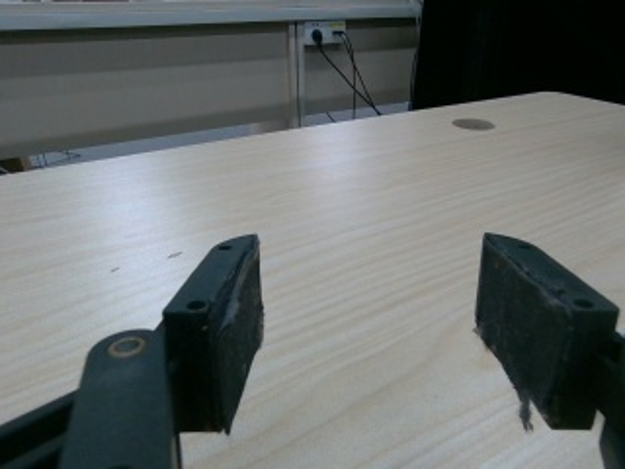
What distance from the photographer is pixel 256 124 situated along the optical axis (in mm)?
1647

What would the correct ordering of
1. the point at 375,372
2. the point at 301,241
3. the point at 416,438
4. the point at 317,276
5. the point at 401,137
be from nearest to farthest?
the point at 416,438, the point at 375,372, the point at 317,276, the point at 301,241, the point at 401,137

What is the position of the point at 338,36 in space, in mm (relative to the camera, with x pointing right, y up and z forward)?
(101, 746, 1590)

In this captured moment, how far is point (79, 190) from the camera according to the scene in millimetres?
335

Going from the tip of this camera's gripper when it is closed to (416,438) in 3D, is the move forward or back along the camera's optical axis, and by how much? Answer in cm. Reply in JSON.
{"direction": "forward", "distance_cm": 3.4}

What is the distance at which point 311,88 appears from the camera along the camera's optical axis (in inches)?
65.14

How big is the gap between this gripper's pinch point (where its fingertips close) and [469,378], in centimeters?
8.9

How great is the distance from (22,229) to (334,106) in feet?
5.14

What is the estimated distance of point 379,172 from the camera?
356 millimetres

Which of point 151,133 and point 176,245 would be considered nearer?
point 176,245

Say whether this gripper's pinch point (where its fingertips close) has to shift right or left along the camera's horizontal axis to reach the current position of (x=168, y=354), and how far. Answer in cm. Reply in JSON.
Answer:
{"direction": "left", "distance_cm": 4.0}

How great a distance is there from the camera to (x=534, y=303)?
7.7 centimetres

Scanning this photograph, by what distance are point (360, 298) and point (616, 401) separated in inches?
6.03

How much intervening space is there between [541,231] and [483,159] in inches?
5.30

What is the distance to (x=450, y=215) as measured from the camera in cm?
28.7

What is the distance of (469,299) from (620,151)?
312 mm

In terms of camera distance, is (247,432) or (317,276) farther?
(317,276)

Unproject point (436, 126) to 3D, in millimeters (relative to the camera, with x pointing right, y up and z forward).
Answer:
(142, 124, 476)

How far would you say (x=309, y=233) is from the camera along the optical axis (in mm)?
272

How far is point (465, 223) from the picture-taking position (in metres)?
0.28

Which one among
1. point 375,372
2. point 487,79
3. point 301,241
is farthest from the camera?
point 487,79

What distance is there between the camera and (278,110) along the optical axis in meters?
1.64

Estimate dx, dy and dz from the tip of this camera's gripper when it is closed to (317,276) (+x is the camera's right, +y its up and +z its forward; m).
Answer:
(-0.014, -0.015, 0.119)

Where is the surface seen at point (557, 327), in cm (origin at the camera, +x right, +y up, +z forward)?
(4.2, -1.6, 7.0)

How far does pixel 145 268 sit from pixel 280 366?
0.11 metres

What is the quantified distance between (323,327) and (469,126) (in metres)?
0.37
